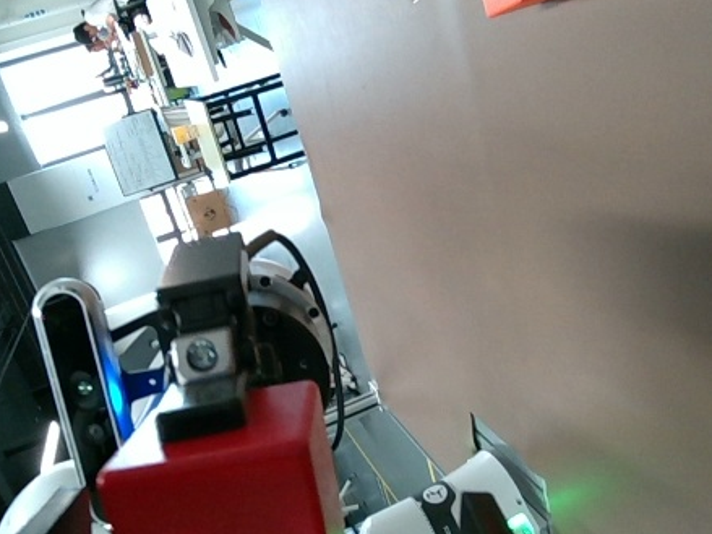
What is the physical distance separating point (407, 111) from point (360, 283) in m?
0.578

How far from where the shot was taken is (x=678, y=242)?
47.7 cm

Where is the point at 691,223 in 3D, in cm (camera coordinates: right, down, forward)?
(24.0, -3.1, 46.0)

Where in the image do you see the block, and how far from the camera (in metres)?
(223, 526), 0.158 metres

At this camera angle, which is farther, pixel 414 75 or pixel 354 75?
pixel 354 75

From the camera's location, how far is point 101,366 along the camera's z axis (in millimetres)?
288

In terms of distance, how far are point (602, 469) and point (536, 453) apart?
5.74 inches

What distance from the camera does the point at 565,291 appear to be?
639 mm

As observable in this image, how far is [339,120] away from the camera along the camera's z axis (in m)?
1.100

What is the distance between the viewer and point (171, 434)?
16.7cm

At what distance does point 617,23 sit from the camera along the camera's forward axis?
0.457 metres

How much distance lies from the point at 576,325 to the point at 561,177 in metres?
0.157

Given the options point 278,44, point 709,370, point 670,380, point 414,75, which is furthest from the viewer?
point 278,44

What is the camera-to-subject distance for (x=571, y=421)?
71.7 centimetres

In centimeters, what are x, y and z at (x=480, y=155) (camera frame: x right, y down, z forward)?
(13.6, -12.3, 69.9)

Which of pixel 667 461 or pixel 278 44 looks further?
pixel 278 44

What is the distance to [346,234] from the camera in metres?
1.328

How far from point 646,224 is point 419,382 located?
0.763m
